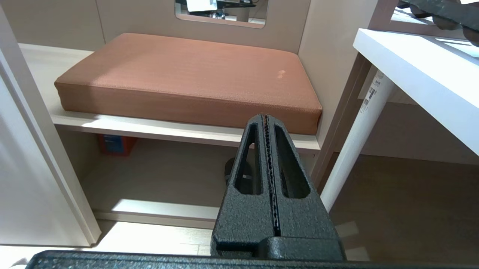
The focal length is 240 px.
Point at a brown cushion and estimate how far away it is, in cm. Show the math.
Location: (153, 77)
Endpoints: (70, 69), (314, 93)
Apparent size = sqrt((314 - 70)^2 + (93 - 69)^2) = 245 px
Physical size: about 64.6 cm
Distance = focal length * physical size / apparent size = 240 * 64.6 / 245 = 63.3 cm
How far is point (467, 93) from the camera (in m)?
0.23
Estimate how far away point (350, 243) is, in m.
0.85
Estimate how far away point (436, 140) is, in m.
1.23
